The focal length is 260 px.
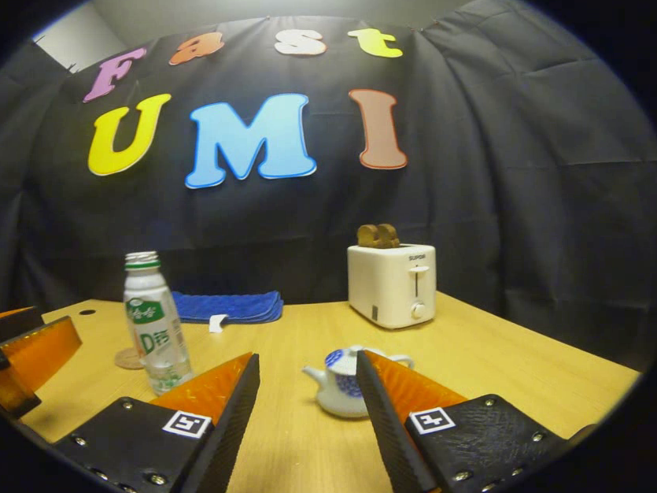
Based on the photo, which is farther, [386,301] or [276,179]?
[276,179]

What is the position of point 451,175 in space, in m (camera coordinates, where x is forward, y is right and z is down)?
(0.616, 0.347, -0.222)

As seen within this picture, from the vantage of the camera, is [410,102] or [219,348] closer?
[219,348]

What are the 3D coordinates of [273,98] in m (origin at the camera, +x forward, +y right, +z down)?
(0.538, -0.131, -0.438)

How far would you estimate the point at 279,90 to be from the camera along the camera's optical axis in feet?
1.781

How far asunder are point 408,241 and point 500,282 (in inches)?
10.97

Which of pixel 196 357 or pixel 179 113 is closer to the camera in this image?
pixel 196 357

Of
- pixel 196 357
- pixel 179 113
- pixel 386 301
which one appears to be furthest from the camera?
pixel 179 113

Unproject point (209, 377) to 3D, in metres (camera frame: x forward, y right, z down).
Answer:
(0.102, -0.059, 0.077)

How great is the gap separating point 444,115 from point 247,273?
76.7 cm

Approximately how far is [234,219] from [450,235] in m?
0.542

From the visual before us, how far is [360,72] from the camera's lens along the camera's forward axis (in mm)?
584

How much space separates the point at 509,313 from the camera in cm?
47.9

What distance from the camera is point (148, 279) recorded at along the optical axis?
190 millimetres

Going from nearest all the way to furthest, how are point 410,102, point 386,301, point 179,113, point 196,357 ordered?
1. point 196,357
2. point 386,301
3. point 179,113
4. point 410,102

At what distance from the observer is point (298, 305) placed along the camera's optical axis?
22.85 inches

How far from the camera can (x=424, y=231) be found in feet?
2.004

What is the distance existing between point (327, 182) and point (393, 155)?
0.198 m

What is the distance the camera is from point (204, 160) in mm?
512

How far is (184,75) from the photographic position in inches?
19.53

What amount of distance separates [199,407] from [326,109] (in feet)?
2.258

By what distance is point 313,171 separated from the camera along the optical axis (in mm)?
560

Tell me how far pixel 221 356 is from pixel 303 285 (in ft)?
0.960
